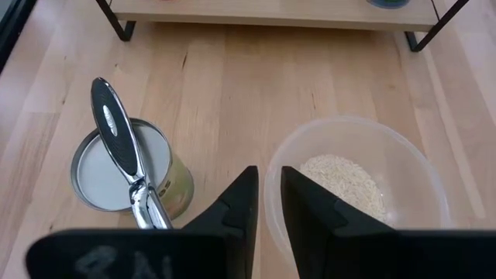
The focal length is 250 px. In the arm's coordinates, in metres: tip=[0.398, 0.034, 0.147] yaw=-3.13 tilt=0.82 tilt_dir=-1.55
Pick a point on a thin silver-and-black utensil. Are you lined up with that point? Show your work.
Thin silver-and-black utensil: at (124, 151)
Where the gripper would land if lowered straight down: (261, 220)
Gap right in the image ≈ -0.092 m
Gap up in the image ≈ 0.032 m
Image right, in the arm's axes = (cos(yaw), sin(yaw)) = (cos(-3.13), sin(-3.13)) = (-1.000, -0.012)
Image up, in the arm's axes = (-sin(yaw), cos(yaw)) = (0.012, -1.000)
Move = gap right * image right + gap up * image up = -0.092 * (-1.000, -0.012) + 0.032 * (0.012, -1.000) = (0.092, -0.031) m
Target = tip + move = (0.398, 0.034) + (0.092, -0.031) = (0.490, 0.003) m
Distance to move = sqrt(0.092^2 + (-0.031)^2) = 0.097 m
Lined up (within 0.02 m)? 0.097 >= 0.02, so no
